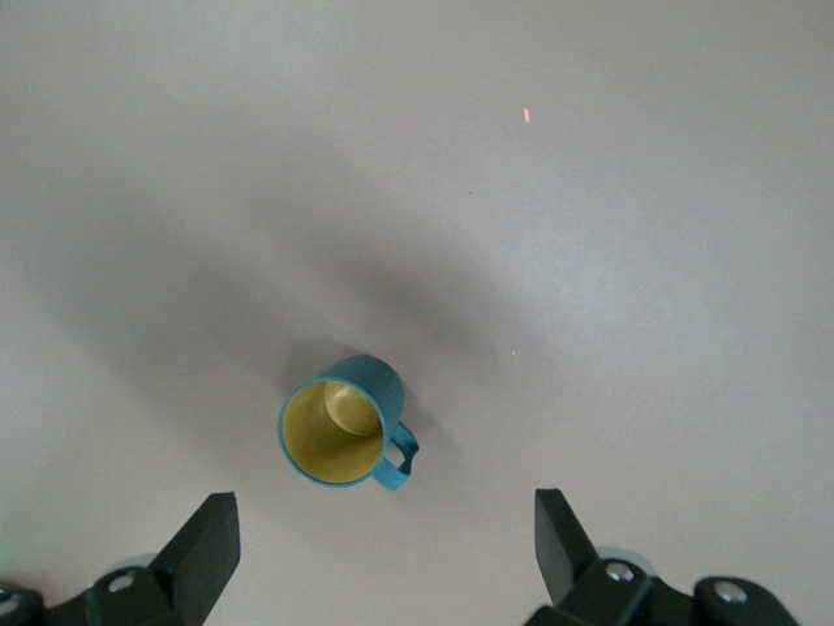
Quick one: fingertip distance to the cup in inches? -> around 11.4 inches
